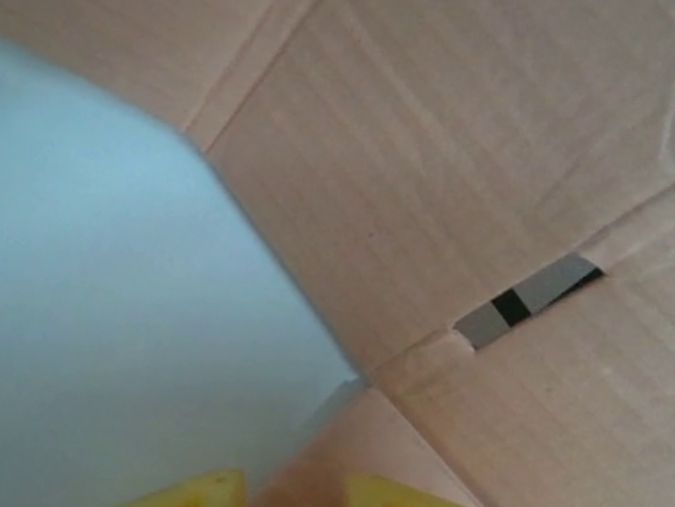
From where the picture was taken, the spot at (144, 146) is about 4 inches away.
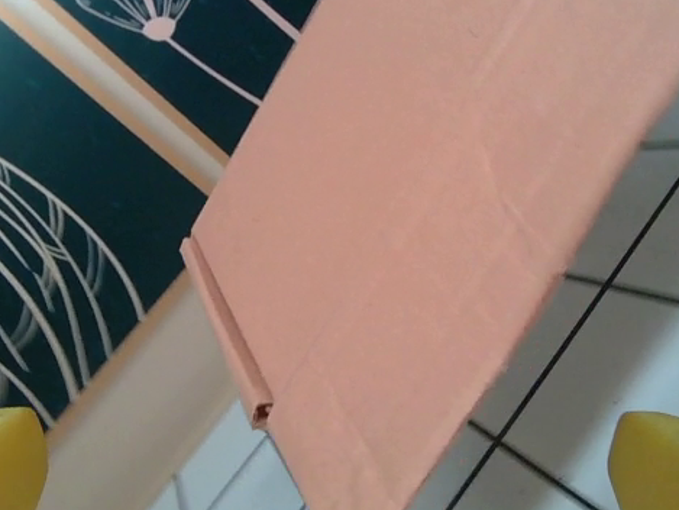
From where the picture was taken, the spot at (490, 433) is about 12 inches away.
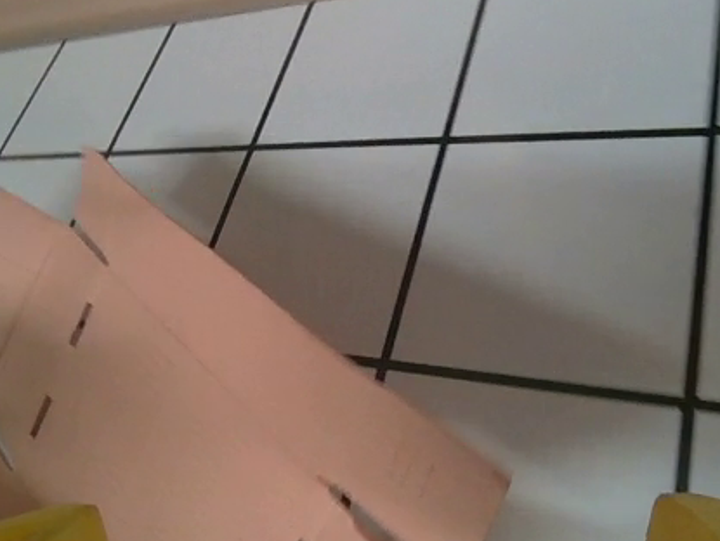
From where the picture was taken, the spot at (358, 104) is about 13 inches away.
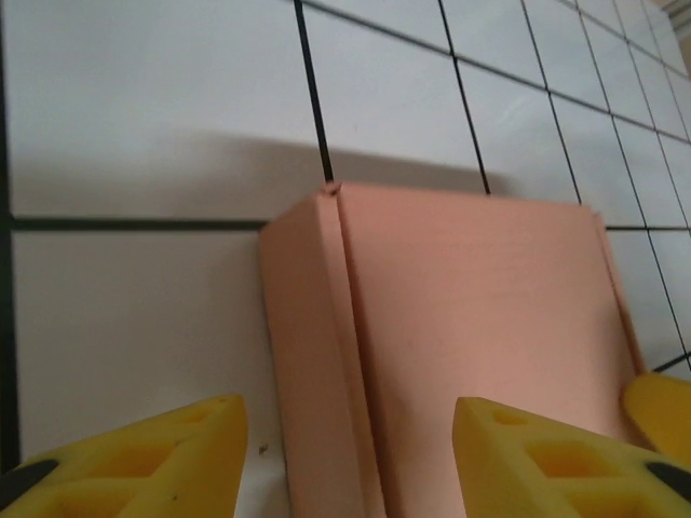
From where the picture was taken, the spot at (70, 169) is about 4 inches away.
